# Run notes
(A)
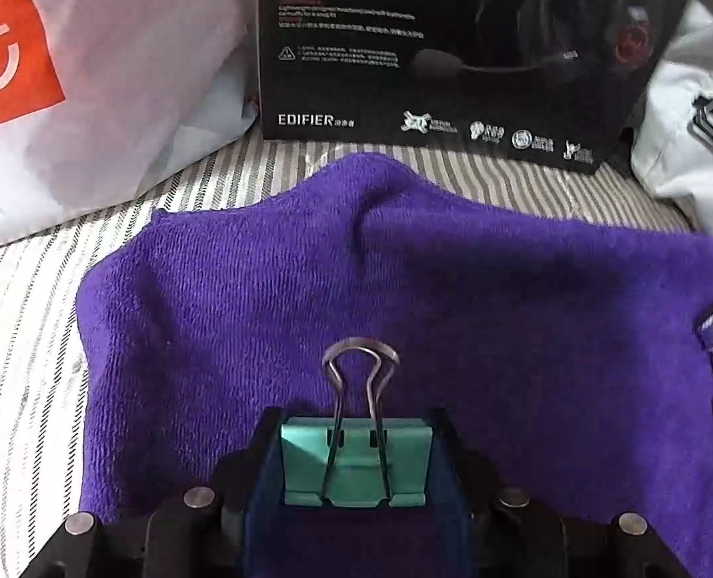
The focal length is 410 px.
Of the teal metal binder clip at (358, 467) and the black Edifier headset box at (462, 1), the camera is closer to the teal metal binder clip.
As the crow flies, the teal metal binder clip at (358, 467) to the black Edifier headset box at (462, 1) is 7.2 inches.
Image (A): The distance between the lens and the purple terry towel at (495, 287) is 5.7 inches.
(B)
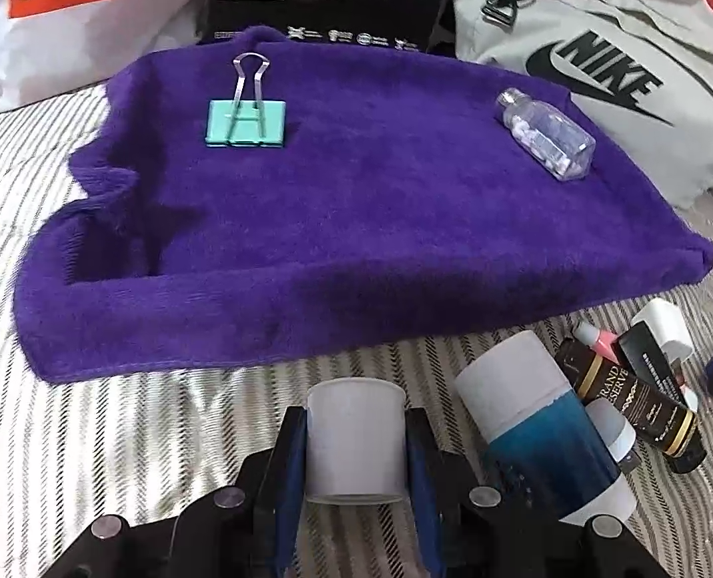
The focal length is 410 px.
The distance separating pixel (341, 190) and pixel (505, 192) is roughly 3.9 inches.
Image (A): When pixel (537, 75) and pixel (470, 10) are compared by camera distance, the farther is pixel (537, 75).
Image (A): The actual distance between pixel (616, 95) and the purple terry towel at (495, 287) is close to 5.7 inches.
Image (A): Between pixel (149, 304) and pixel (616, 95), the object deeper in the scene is pixel (616, 95).
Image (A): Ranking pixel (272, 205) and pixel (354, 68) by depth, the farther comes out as pixel (354, 68).
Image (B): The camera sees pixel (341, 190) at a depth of 7.8 inches.
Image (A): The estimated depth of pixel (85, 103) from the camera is 4.2 inches.
